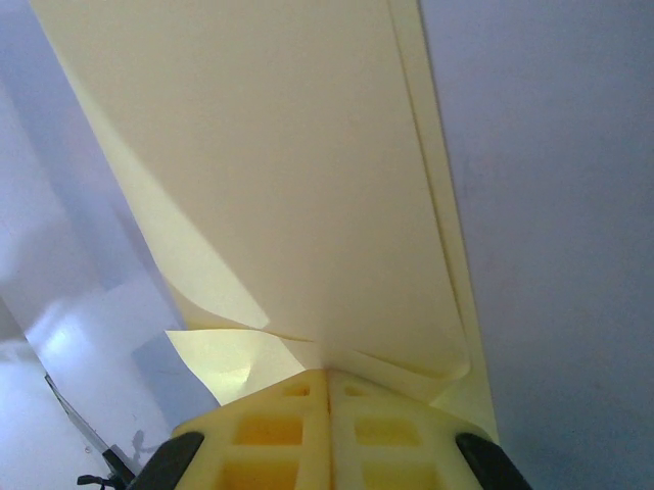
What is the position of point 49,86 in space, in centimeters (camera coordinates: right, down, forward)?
(-8.6, -5.0, 12.4)

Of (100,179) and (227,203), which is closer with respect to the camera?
(227,203)

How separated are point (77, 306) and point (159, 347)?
10.8cm

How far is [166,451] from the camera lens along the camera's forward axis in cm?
5.9

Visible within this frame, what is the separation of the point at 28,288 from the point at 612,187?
0.413m

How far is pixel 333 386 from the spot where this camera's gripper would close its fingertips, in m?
0.015

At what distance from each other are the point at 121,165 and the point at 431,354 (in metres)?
0.097

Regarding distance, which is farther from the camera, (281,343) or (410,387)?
(281,343)

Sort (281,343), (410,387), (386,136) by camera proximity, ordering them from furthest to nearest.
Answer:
1. (281,343)
2. (410,387)
3. (386,136)

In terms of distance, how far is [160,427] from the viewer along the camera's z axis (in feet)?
0.783

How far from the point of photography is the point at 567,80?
39mm

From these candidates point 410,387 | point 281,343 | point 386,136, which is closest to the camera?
point 386,136

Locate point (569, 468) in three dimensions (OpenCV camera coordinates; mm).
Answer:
(37, 34, 61)

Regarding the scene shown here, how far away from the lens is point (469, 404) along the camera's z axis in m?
0.069

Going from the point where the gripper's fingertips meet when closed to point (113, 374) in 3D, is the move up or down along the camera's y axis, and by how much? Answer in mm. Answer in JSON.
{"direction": "down", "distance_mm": 51}

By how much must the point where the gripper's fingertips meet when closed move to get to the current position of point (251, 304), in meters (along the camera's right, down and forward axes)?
(-0.020, -0.019, 0.007)

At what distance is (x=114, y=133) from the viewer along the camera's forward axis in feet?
0.350

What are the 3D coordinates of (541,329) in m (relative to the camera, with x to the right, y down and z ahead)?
(0.029, 0.011, 0.053)

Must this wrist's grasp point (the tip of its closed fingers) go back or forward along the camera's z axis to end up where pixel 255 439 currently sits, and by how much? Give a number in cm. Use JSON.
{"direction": "back", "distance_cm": 2.2}

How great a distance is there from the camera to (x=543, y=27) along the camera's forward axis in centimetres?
3.9

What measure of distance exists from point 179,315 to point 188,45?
91 millimetres

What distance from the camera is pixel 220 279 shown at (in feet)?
0.346

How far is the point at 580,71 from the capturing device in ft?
0.127

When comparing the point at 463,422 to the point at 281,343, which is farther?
the point at 281,343

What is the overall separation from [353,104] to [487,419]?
0.183 ft

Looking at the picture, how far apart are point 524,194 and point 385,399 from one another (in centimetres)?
4.6

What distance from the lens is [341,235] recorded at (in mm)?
71
